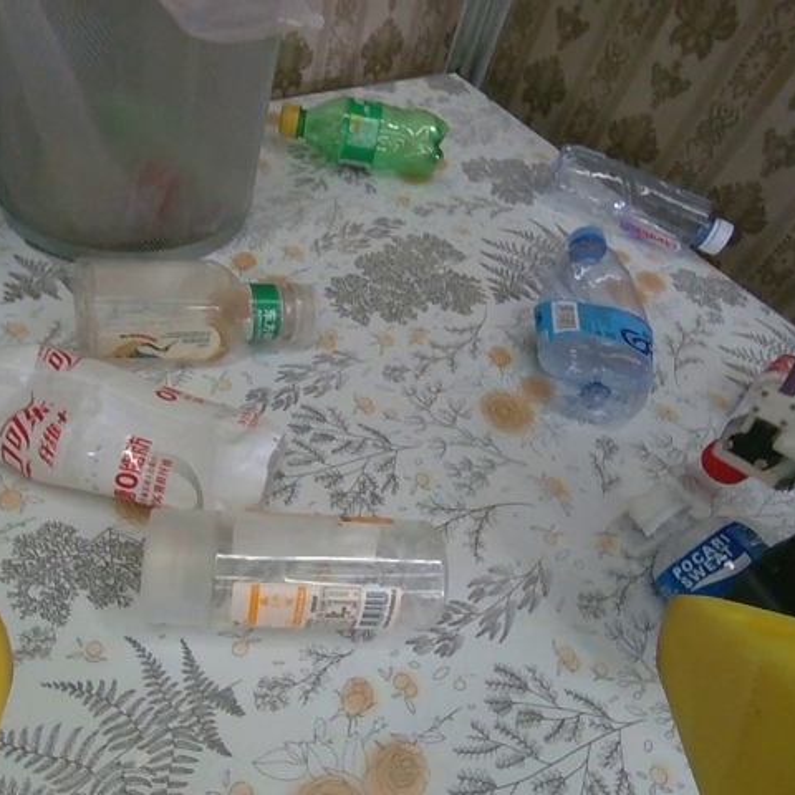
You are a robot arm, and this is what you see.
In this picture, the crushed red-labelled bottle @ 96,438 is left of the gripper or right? left
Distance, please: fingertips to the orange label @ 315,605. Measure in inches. around 9.0 in
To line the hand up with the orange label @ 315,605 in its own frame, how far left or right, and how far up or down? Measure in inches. left by 0.1 in; down by 6.1 in
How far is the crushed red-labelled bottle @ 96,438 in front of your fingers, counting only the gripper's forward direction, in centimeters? around 24.0 cm
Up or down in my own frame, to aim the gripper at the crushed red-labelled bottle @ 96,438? down
